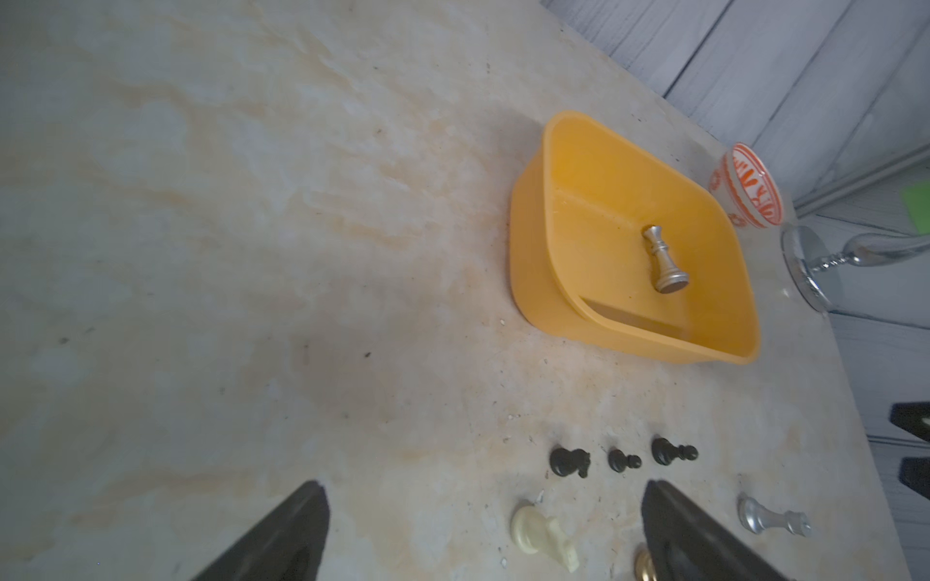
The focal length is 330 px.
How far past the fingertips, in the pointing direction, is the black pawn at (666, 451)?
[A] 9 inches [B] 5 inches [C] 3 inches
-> [B]
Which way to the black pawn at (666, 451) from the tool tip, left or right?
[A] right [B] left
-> [A]
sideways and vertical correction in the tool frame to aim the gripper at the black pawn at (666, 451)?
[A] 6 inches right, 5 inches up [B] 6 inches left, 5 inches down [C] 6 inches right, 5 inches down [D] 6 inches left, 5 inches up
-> [C]
